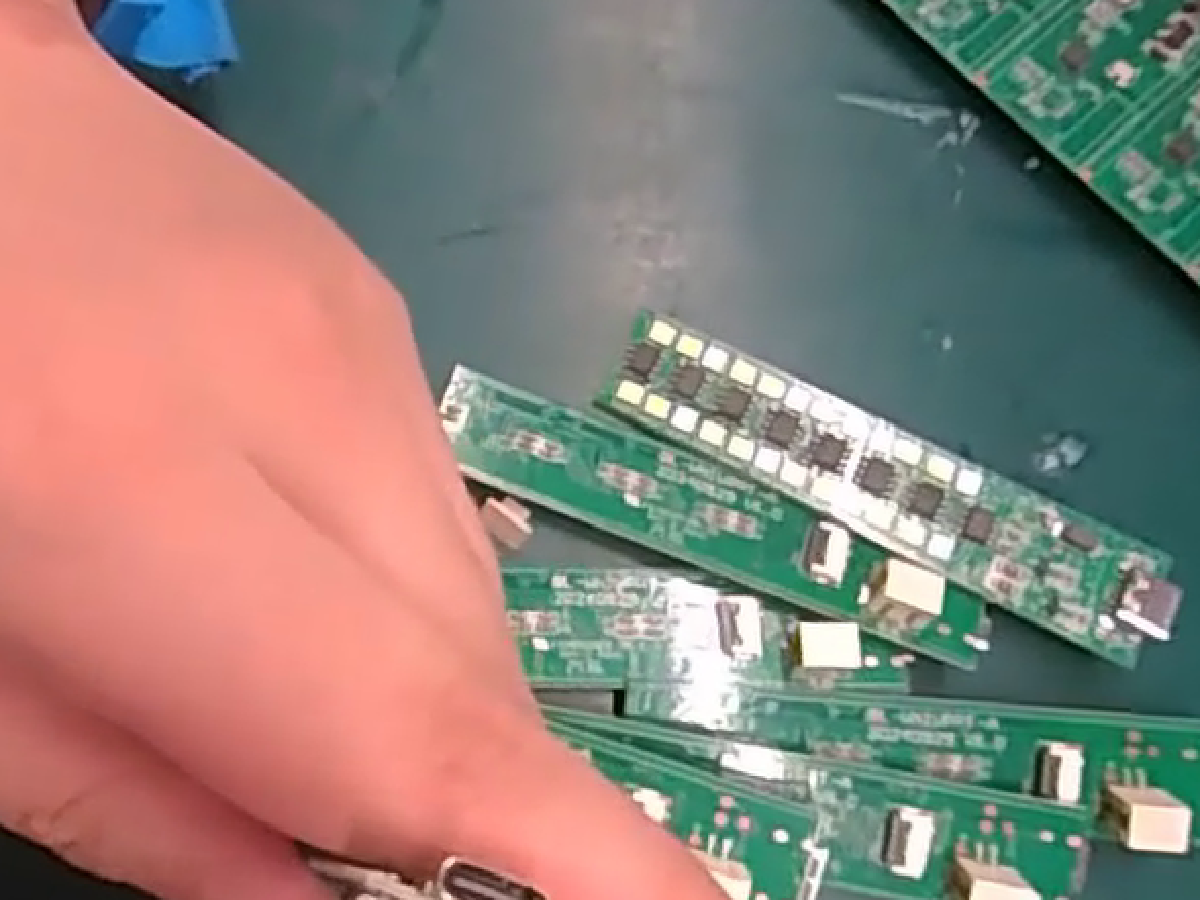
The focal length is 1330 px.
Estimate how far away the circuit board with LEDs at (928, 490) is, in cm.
19.6
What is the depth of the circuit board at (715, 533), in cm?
19.4
